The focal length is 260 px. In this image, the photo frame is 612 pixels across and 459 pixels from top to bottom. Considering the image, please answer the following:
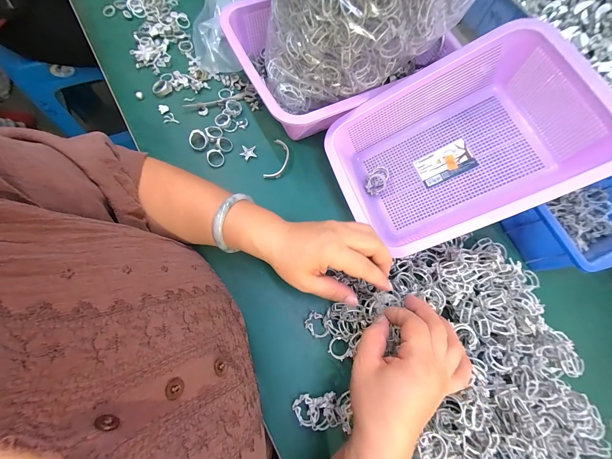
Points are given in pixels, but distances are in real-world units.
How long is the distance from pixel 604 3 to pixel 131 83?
0.820 meters

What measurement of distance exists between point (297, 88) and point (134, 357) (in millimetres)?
325

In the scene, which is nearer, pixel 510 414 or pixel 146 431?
pixel 146 431

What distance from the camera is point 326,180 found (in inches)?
15.04

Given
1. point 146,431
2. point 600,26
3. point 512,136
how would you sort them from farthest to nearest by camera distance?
point 600,26 > point 512,136 > point 146,431

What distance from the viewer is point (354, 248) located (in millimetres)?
246

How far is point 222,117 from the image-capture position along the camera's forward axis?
385mm

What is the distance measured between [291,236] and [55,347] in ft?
0.580

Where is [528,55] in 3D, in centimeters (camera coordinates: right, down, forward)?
(25.2, -19.7, 29.3)

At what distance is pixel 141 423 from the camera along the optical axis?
0.161 m

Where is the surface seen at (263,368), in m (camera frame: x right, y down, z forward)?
(-0.051, 0.166, 0.309)

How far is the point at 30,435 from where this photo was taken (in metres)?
0.127

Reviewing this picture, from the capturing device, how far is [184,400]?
0.627ft

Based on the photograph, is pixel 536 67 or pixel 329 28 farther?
pixel 536 67

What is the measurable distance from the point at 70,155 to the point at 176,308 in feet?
0.529

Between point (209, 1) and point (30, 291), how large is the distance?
439mm

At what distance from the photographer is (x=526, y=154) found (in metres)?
0.321

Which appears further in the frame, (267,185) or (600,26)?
(600,26)

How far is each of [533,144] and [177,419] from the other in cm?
46.4

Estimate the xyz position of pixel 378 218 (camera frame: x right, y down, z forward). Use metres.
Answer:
(0.101, -0.015, 0.360)

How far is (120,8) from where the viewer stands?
0.433 meters

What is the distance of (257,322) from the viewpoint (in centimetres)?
32.2

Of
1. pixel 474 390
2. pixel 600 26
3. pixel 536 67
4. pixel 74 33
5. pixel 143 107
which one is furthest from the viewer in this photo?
pixel 74 33
